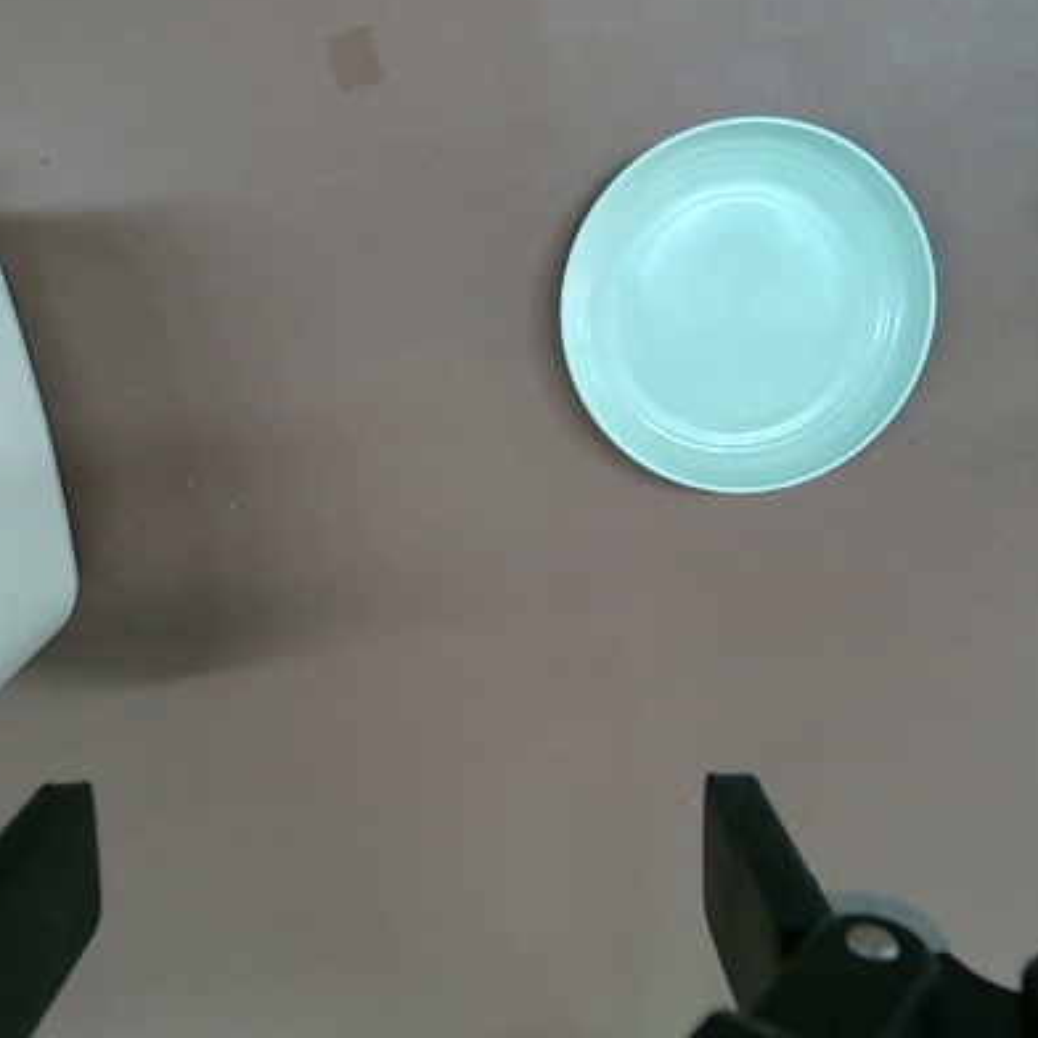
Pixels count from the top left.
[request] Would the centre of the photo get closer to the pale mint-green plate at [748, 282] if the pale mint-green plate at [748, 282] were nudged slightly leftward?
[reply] yes
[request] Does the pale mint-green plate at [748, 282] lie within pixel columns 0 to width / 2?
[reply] no
